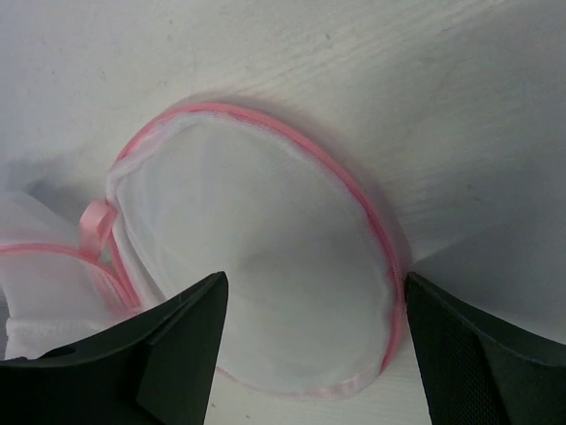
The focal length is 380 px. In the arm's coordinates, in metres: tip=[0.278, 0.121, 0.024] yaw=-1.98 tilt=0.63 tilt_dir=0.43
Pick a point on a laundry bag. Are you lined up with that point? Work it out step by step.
Laundry bag: pixel (218, 188)
Going straight down, the gripper lands at: (328, 254)
Error right in the picture ≈ -0.053 m
Error up in the picture ≈ 0.021 m
Picture right, in the arm's axes = (cos(yaw), sin(yaw)) = (cos(-1.98), sin(-1.98)) = (-0.398, -0.917)
Picture up, in the arm's axes = (-sin(yaw), cos(yaw)) = (0.917, -0.398)
Move = error right × picture right + error up × picture up = -0.053 × (-0.398, -0.917) + 0.021 × (0.917, -0.398) = (0.040, 0.040) m
Goal = tip + move = (0.278, 0.121) + (0.040, 0.040) = (0.318, 0.161) m
Distance to move = √(0.040² + 0.040²) = 0.057 m
Lined up (within 0.02 m)? 0.057 ≥ 0.02, so no
